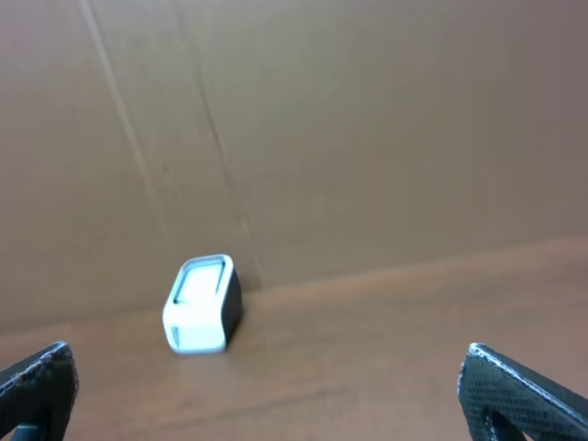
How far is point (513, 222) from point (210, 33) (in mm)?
527

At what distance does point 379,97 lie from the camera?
22.59 inches

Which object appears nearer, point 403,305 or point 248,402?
point 248,402

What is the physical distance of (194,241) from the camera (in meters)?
0.676

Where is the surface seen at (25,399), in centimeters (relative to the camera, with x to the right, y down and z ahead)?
(-5.2, 3.4, 7.2)

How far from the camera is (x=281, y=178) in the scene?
627 mm

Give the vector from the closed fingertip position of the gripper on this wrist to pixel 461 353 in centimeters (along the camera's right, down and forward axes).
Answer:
(18.1, 10.5, 33.3)

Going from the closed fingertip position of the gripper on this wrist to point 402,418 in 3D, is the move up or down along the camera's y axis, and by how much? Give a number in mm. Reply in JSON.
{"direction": "down", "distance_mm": 145}

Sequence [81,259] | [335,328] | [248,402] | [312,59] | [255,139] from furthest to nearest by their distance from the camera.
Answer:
[81,259], [255,139], [312,59], [335,328], [248,402]

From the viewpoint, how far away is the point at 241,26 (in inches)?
21.97

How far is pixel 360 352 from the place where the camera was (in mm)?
466

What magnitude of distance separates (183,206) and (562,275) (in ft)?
1.795

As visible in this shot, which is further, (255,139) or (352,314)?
(255,139)

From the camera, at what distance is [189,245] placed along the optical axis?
679 mm

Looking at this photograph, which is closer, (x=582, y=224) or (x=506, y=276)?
(x=506, y=276)

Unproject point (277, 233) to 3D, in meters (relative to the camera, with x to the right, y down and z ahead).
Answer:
(-0.029, 0.021, 0.656)

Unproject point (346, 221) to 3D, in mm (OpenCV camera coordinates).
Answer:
(81, 1, 638)

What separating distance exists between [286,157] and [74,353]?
470 millimetres

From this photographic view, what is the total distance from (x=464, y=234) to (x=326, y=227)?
0.690 feet

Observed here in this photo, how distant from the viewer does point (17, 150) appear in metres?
0.656

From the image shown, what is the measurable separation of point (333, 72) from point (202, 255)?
0.364 metres

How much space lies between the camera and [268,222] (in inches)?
25.65

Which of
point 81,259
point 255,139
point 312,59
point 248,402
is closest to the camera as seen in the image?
point 248,402

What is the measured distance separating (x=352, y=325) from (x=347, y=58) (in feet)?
1.197

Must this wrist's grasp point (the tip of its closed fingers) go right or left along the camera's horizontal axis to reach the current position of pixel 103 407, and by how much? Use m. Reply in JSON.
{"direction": "left", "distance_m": 0.231}

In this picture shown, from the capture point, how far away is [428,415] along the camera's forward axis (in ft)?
1.192

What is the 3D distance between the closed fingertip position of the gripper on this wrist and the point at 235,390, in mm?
397
